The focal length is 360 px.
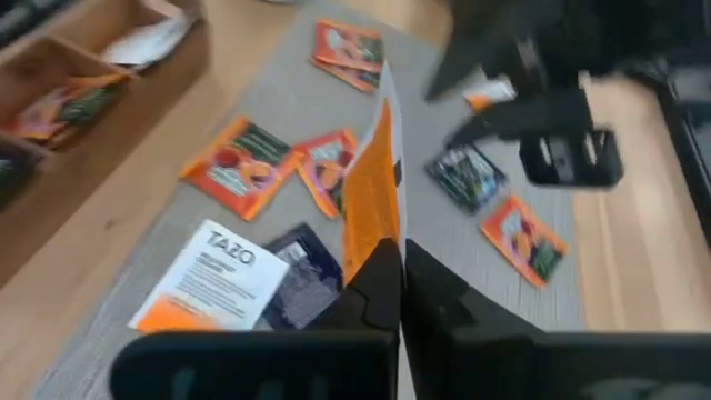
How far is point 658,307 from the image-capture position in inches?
14.63

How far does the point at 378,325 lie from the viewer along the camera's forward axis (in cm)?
6.0

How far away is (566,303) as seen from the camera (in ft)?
1.096

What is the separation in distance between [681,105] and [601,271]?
38.8 cm

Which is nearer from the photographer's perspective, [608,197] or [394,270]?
[394,270]

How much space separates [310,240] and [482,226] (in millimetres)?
169

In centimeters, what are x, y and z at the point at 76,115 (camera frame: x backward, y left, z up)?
(-21.4, 16.7, 5.1)

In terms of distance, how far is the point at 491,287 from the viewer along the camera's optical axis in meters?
0.316

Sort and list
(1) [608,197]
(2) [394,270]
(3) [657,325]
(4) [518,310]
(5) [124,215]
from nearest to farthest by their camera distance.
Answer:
1. (2) [394,270]
2. (5) [124,215]
3. (4) [518,310]
4. (3) [657,325]
5. (1) [608,197]

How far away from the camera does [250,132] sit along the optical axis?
309 millimetres

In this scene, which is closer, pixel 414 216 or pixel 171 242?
pixel 171 242

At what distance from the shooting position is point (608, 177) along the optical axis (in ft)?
0.714

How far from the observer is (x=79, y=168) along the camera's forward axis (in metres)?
0.223

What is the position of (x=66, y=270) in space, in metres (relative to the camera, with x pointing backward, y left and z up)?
(-0.219, 0.177, -0.043)

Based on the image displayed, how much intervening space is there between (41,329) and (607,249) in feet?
1.592

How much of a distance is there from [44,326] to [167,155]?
13.2 centimetres

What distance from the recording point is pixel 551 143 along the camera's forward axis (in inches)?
8.93
